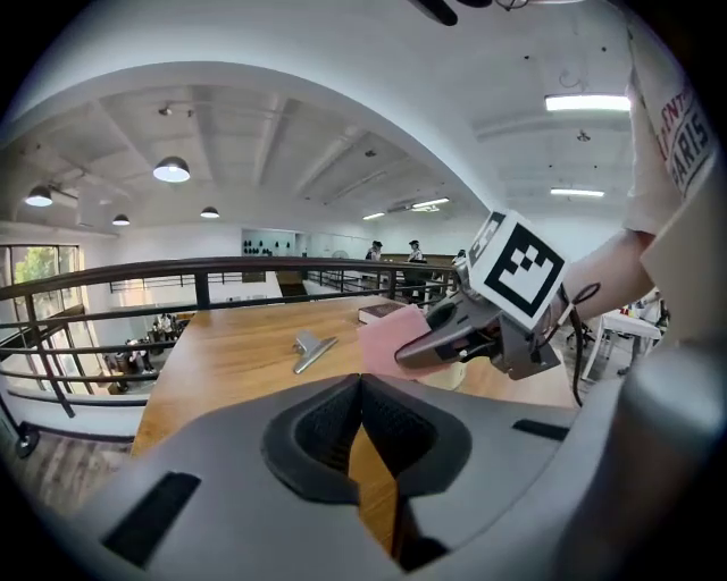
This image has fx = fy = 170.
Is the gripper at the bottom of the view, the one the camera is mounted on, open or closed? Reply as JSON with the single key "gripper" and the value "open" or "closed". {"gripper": "closed"}
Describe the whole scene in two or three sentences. A wooden table stands beside a dark metal railing that overlooks a large white room with a curved arch and a beamed ceiling. On the table are a metal clip and a few other small items, and a person at the right is using a grey hand-held gripper with a black-and-white marker to hold something pink. Another grey gripper with dark ridged fingers fills the bottom of the view.
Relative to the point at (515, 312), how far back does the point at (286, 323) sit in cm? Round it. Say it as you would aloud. forty-five centimetres
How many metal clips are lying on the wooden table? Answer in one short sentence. There is one metal clip on the table.
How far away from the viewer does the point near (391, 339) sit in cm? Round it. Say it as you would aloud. twenty centimetres
